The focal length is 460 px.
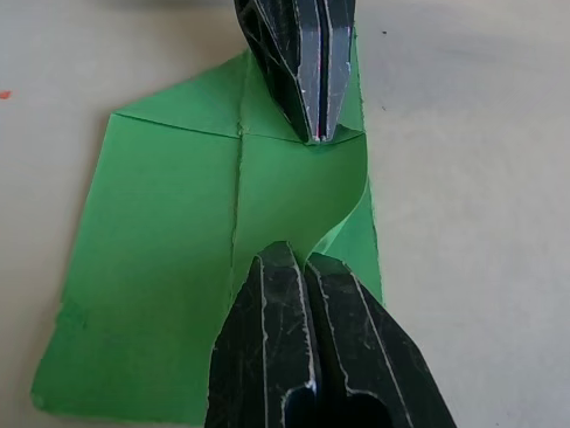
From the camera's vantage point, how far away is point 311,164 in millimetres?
128

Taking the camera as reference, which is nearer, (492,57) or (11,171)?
(11,171)

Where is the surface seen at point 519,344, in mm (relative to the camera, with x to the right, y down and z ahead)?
(59, 33, 117)

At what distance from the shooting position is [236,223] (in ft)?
0.375

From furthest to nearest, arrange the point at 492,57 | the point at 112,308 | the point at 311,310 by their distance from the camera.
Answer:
the point at 492,57 → the point at 112,308 → the point at 311,310

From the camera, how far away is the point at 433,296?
11.8 cm

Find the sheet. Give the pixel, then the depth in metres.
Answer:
(160, 269), 0.105 metres

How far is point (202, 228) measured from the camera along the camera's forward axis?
112 mm

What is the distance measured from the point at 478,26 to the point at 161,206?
0.150 m

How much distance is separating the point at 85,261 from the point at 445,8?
16.8 centimetres

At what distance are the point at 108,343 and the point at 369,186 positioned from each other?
79 millimetres

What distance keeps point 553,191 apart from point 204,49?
0.396 ft

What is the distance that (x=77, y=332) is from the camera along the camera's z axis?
0.309 feet

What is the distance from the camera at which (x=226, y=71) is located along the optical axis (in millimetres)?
140

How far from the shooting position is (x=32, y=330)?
93 mm

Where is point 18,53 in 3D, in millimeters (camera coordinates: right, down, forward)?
(-78, -47, 129)

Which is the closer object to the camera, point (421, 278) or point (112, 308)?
point (112, 308)

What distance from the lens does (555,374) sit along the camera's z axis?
115 mm
